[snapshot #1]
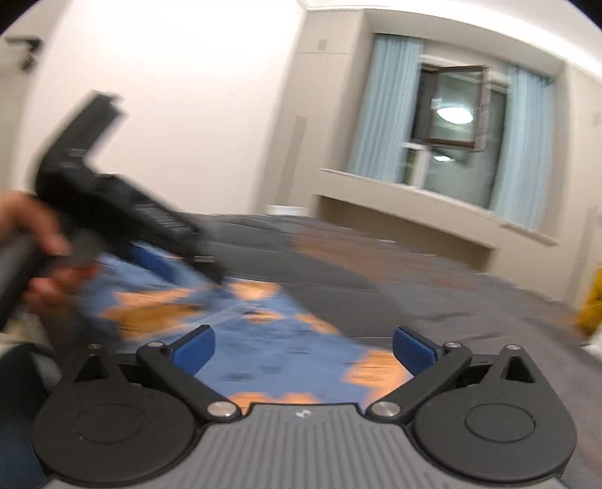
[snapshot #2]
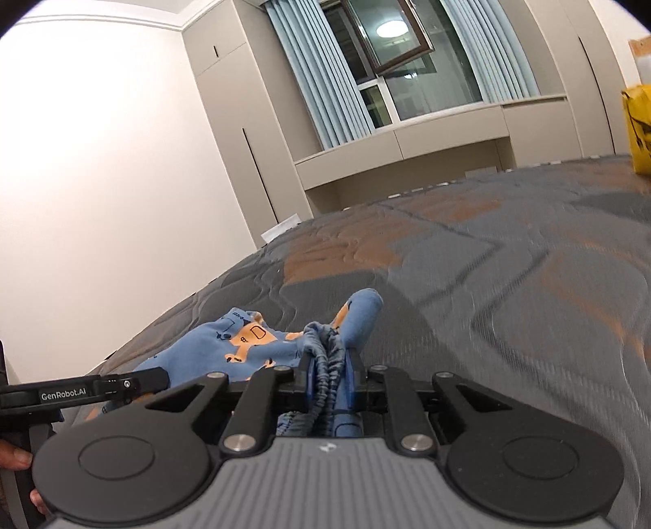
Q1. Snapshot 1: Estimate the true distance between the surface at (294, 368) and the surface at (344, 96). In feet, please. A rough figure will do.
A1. The Euclidean distance from the surface at (294, 368) to the surface at (344, 96) measures 7 feet.

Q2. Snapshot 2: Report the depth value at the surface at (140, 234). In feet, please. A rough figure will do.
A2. The surface at (140, 234) is at a depth of 5 feet.

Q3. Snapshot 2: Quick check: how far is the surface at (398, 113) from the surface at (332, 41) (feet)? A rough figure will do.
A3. A straight line from the surface at (398, 113) to the surface at (332, 41) would be 3 feet long.

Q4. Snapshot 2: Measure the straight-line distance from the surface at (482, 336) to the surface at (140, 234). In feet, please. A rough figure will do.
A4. Taking depth into account, the surface at (482, 336) and the surface at (140, 234) are 6 feet apart.

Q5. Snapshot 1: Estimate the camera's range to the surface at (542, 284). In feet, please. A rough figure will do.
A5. Along the camera's viewing axis, the surface at (542, 284) is 5 feet out.

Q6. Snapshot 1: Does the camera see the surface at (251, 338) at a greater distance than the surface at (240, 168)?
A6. No

